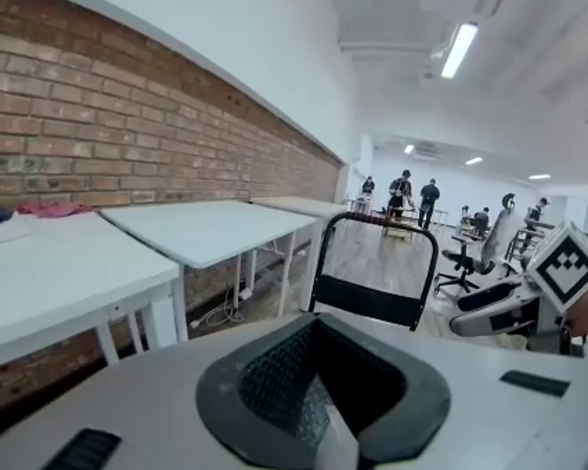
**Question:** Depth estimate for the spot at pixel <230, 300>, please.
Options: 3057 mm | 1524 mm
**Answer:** 1524 mm

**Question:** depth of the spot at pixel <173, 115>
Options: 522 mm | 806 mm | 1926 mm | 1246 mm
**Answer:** 806 mm

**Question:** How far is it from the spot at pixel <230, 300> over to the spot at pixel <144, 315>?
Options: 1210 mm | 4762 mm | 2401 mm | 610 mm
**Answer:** 1210 mm

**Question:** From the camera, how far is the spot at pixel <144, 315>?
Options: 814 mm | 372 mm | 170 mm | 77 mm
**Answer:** 372 mm

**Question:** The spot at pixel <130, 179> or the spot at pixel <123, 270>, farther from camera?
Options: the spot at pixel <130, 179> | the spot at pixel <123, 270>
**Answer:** the spot at pixel <130, 179>

